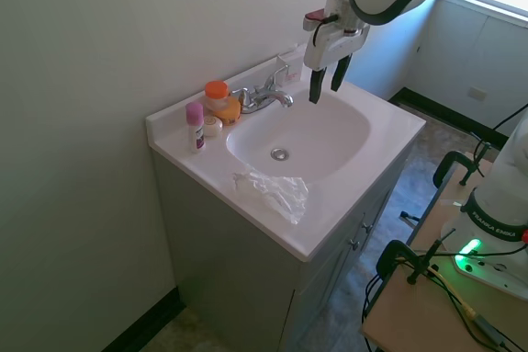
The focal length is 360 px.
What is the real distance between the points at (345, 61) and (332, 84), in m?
0.068
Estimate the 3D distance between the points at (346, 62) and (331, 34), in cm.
14.9
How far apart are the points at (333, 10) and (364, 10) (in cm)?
13.0
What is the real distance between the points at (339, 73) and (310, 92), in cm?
9.4
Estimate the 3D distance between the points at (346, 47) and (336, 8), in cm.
9.8
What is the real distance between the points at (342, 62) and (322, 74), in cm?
9.4
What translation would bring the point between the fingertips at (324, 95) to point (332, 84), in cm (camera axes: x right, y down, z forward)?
2.1, -3.0, 2.1
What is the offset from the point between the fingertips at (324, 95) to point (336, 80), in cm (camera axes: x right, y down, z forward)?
2.9, -3.6, 1.0
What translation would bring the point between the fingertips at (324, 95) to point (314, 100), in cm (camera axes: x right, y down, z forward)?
-2.5, 1.8, -3.7
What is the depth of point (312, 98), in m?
0.795
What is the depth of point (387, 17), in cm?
55.5
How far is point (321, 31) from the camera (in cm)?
66.3
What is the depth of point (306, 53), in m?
0.690
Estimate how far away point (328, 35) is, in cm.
66.2
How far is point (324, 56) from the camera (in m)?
0.692
